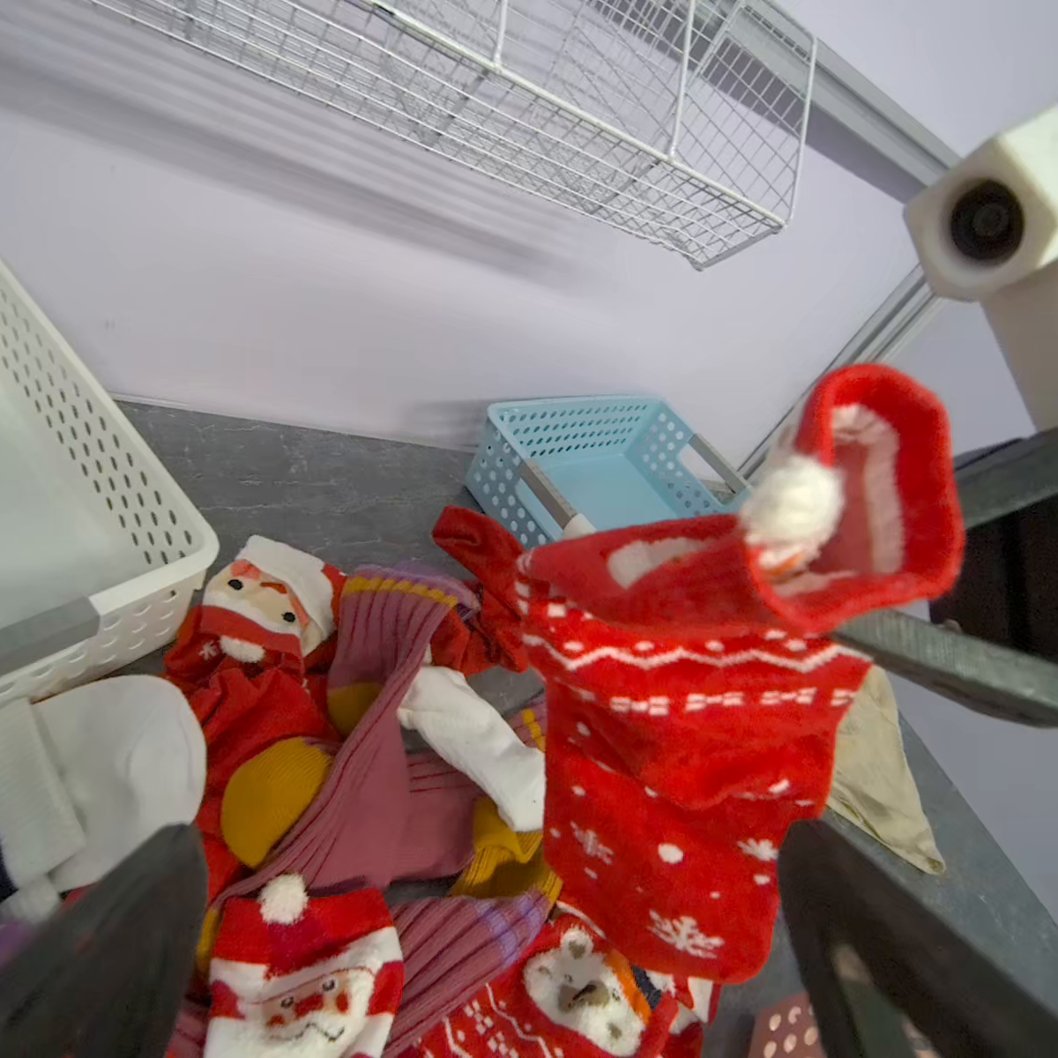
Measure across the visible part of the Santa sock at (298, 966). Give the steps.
Real span ~ 7.7 cm
Opposite edges: (210, 966), (402, 966)
Apparent span = 402 - 210 = 192 px
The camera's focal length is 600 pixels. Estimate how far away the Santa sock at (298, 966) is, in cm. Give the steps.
Distance from the camera = focal length * real span / apparent span = 600 * 7.7 / 192 = 24.1 cm
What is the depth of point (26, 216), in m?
0.384
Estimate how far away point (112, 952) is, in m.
0.076
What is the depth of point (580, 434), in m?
0.646
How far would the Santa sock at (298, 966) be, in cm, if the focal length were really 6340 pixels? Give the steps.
Distance from the camera = focal length * real span / apparent span = 6340 * 7.7 / 192 = 254.3 cm
